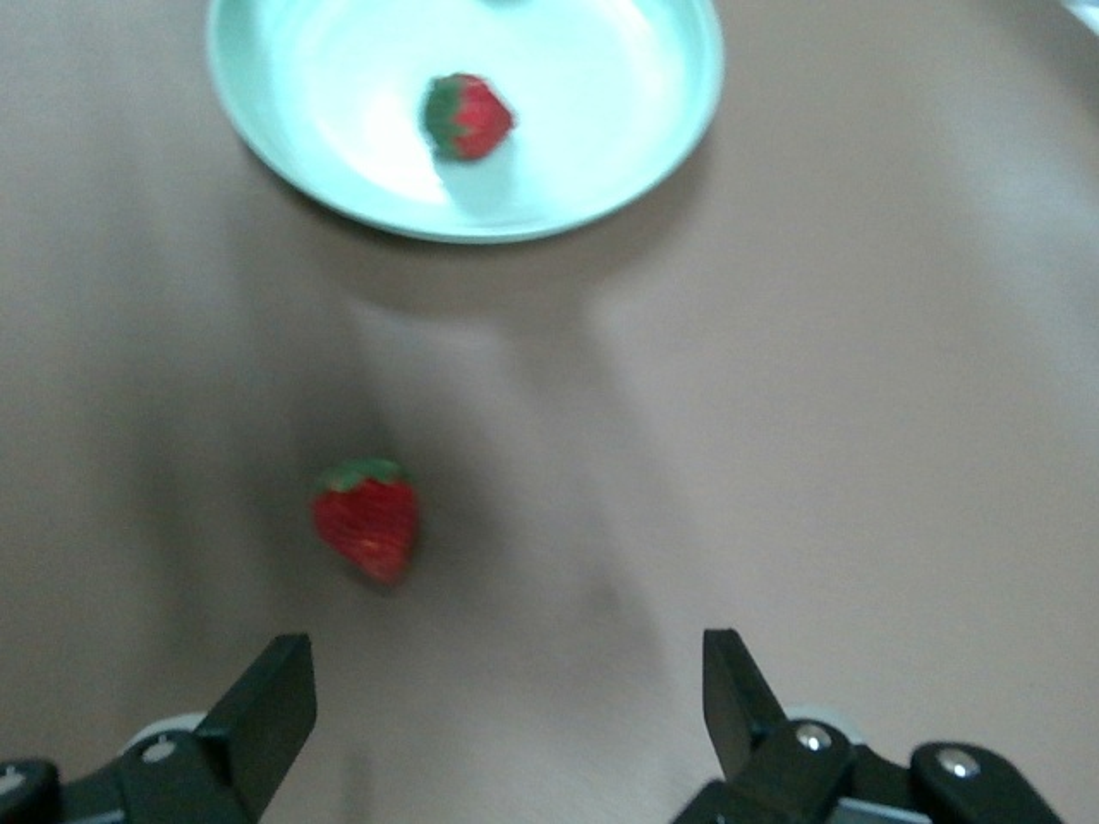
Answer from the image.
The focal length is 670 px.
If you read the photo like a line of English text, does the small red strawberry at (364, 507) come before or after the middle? before
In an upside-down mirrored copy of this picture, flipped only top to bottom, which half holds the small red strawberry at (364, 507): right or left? left
